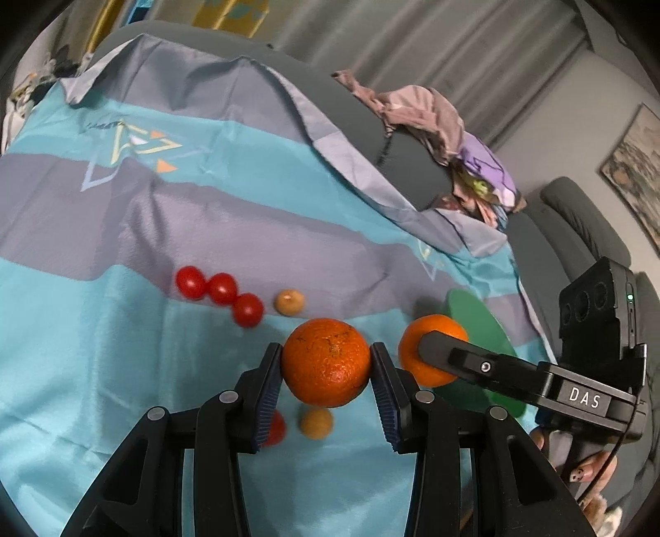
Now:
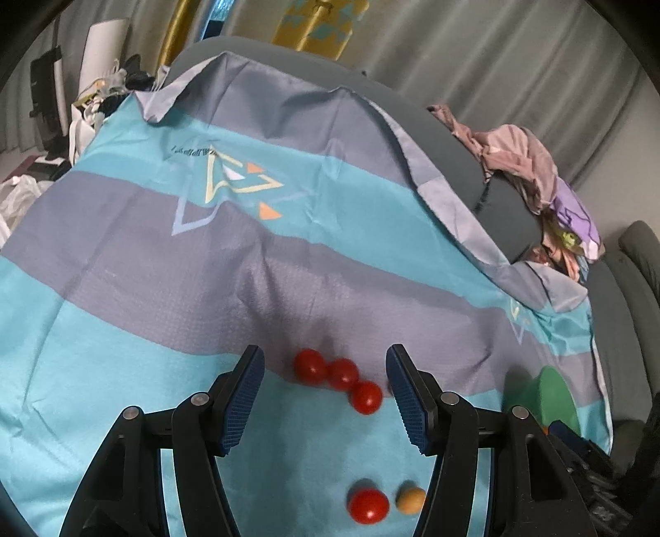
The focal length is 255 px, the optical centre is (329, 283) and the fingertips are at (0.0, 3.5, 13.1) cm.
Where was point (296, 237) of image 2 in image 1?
[187, 182]
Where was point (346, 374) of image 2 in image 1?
[223, 286]
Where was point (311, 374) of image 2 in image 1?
[189, 288]
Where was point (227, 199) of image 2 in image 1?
[128, 156]
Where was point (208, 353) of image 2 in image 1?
[100, 278]
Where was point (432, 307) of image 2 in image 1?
[320, 234]
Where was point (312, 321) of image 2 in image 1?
[196, 246]
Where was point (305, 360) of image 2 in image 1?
[184, 274]
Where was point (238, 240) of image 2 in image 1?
[133, 186]
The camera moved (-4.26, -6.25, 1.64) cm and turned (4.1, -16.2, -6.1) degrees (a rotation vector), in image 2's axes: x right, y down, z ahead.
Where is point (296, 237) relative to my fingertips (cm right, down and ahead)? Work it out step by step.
Match in image 1: (187, 182)
Lens distortion: too large to triangulate
Depth ≈ 28.1 cm
Right of the camera = (x - centre x) · depth / focal length = (296 - 329) · 28.1 / 255 = -3.6 cm
Down from the camera = (y - centre y) · depth / focal length = (237 - 283) · 28.1 / 255 = -5.1 cm
Offset = (right, down, depth) - fingertips = (-3.6, -5.1, 28.1) - (0.0, 3.5, 13.1) = (-3.6, -8.6, 15.0) cm
Between the fingers? no
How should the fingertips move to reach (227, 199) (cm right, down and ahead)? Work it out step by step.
Match in image 1: (128, 156)
Lens distortion: too large to triangulate
Depth ≈ 25.5 cm
Right of the camera ≈ -11.2 cm
Down from the camera ≈ -9.2 cm
Offset = (right, down, depth) - fingertips = (-11.2, -9.2, 25.5) - (0.0, 3.5, 13.1) = (-11.2, -12.7, 12.4) cm
Between the fingers? no
